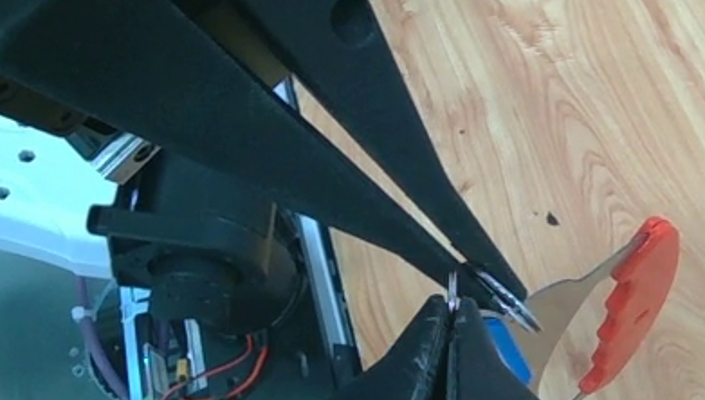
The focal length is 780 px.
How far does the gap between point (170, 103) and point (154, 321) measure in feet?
1.28

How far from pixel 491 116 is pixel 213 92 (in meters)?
0.39

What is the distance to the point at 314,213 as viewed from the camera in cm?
14.6

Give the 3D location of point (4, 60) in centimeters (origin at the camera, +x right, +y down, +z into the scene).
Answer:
(-4.2, -1.7, 10.3)

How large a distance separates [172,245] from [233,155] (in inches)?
8.61

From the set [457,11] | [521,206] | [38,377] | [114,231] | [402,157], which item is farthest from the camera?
[457,11]

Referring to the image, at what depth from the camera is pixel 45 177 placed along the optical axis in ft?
1.14

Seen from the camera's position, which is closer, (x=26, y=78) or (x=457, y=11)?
(x=26, y=78)

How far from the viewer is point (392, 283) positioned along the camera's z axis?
460 mm

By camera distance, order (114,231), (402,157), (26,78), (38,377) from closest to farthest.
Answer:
1. (26,78)
2. (402,157)
3. (114,231)
4. (38,377)

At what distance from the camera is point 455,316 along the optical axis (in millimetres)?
131

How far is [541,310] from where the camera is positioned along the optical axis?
17.9 centimetres

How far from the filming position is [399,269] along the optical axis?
0.46 metres

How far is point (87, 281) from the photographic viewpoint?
0.51m

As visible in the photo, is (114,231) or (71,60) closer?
(71,60)

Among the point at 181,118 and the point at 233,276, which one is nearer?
the point at 181,118

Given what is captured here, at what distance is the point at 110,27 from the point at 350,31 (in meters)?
0.04

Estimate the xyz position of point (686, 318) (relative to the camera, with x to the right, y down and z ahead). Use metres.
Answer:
(0.182, 0.065, 0.400)

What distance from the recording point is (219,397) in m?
0.45

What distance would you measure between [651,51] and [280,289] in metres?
0.28

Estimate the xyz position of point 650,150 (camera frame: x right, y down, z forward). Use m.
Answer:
(0.182, -0.031, 0.453)

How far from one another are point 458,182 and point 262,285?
0.15 meters

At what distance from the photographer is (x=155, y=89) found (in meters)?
0.12
